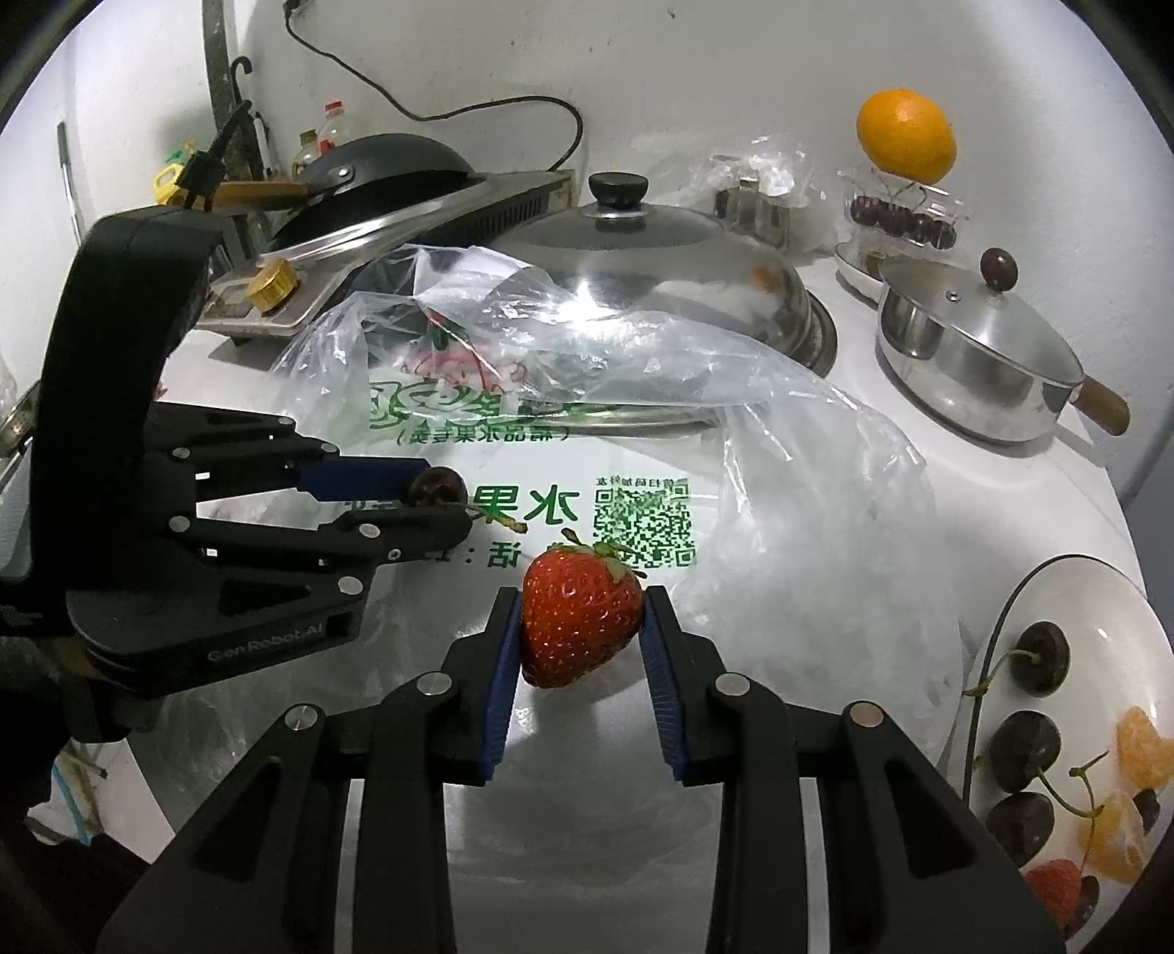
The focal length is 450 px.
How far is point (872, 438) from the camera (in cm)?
12.8
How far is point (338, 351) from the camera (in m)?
0.180
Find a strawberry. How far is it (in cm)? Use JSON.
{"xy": [579, 616], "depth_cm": 10.4}
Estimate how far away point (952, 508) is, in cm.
17.0
